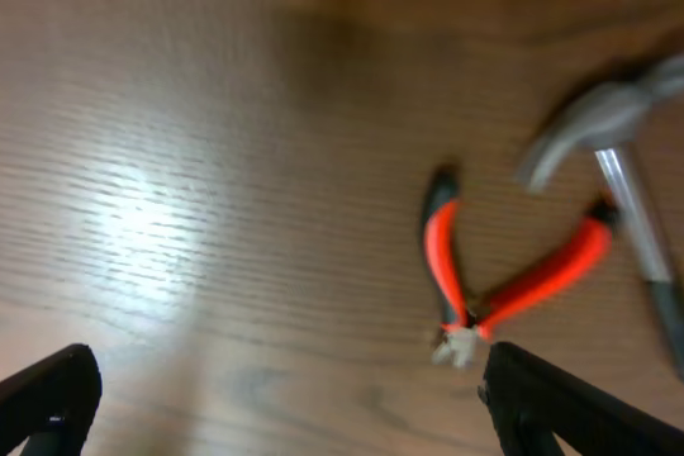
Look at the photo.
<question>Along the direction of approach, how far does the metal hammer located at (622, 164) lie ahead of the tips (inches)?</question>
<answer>The approach-axis offset between the TCP and the metal hammer located at (622, 164) is 3.8 inches.</answer>
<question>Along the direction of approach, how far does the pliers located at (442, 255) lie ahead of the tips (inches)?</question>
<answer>The approach-axis offset between the TCP and the pliers located at (442, 255) is 3.6 inches.</answer>
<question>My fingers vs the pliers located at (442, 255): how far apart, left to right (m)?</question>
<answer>Relative to the jaws, the side-to-side position of the pliers located at (442, 255) is 0.071 metres right.</answer>
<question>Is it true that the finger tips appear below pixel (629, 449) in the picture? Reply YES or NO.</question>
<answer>NO.</answer>
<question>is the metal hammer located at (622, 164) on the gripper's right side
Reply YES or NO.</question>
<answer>YES.</answer>
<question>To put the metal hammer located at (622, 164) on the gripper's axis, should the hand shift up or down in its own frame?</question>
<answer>To aim directly at the metal hammer located at (622, 164), the end effector must shift, in its own frame, up.</answer>
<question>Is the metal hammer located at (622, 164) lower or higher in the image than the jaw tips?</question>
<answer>The metal hammer located at (622, 164) is higher in the image.</answer>
